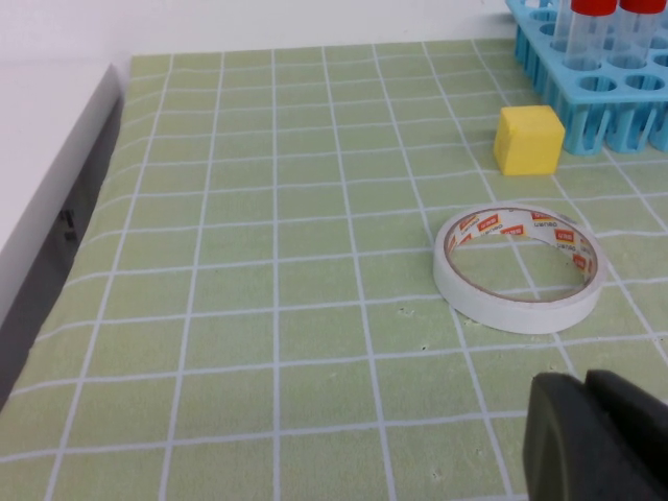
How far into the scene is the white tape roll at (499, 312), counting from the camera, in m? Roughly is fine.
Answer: About 0.34 meters.
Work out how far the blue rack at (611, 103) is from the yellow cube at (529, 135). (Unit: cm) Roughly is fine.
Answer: Straight line: 6 centimeters.
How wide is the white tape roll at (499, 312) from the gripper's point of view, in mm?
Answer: The white tape roll at (499, 312): about 92 millimeters.
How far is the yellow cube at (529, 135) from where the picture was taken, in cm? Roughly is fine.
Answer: Somewhere near 44 centimeters.
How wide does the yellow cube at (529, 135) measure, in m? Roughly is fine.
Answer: roughly 0.05 meters
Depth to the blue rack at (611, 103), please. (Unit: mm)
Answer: The camera is 452 millimeters from the blue rack at (611, 103).
